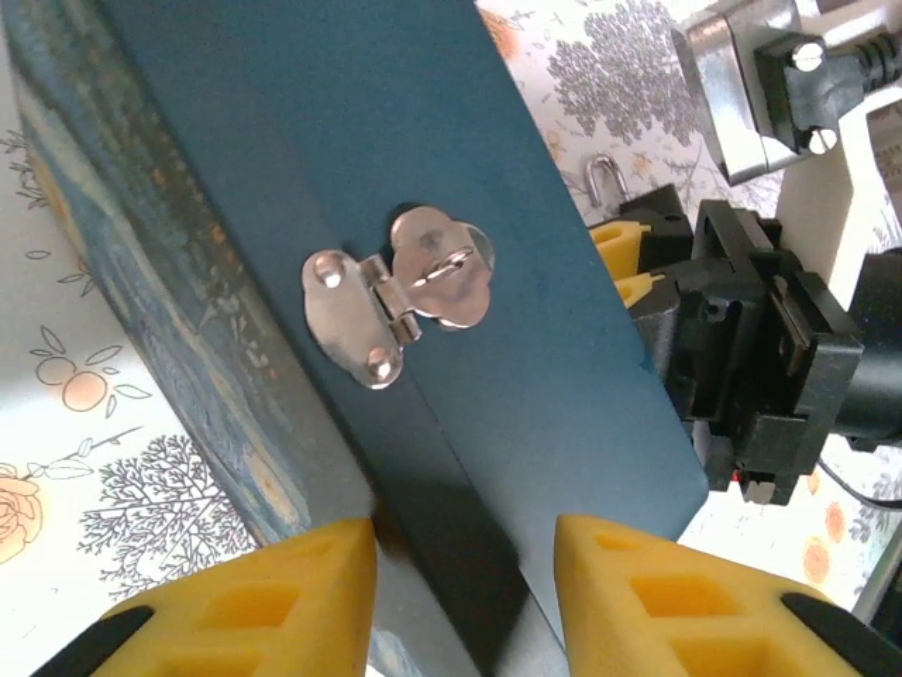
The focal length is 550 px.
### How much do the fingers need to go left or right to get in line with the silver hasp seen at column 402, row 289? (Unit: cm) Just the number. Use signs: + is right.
-1

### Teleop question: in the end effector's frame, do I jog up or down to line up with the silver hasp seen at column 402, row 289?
up

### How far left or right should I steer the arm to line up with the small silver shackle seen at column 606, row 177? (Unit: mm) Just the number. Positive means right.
+86

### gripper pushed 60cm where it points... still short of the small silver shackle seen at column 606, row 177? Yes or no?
No.

